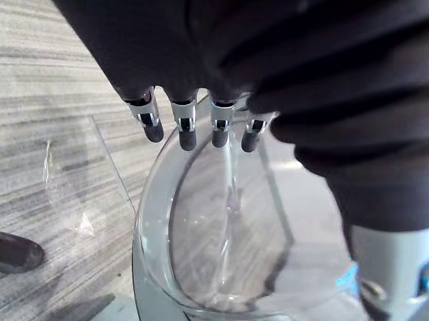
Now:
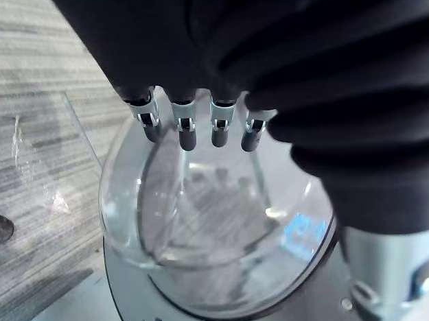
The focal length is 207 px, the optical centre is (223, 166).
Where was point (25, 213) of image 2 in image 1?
[52, 237]
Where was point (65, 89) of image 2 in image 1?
[93, 113]
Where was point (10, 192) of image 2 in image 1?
[40, 216]
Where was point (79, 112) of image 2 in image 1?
[105, 135]
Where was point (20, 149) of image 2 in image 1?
[50, 173]
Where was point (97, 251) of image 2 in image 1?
[119, 275]
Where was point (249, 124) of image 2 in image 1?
on the gripper
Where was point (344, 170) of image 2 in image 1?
on the gripper
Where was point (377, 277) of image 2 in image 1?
on the gripper
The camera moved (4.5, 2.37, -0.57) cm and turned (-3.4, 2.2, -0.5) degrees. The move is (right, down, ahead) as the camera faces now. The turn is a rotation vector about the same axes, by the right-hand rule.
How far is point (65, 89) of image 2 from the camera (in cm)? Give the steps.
In image 1: (93, 113)
Lens distortion: small
Without the rotation = (93, 113) rotated by (3.4, -2.2, 0.5) degrees = (80, 97)
Shift in x = 80 − 65 = 15 px
Pixels from centre = 80 − 223 = -143 px
Depth = (focal length × move right − pixels from centre × move ahead) ÷ shift = (207 × 4.5 − (-143) × (-0.57)) ÷ 15 = (931.5 − 81.51) ÷ 15 = 849.99 ÷ 15 = 56.7 cm
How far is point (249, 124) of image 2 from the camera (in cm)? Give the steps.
In image 1: it moves with the camera, so can't triangulate
Estimated depth ≈ 13.4 cm
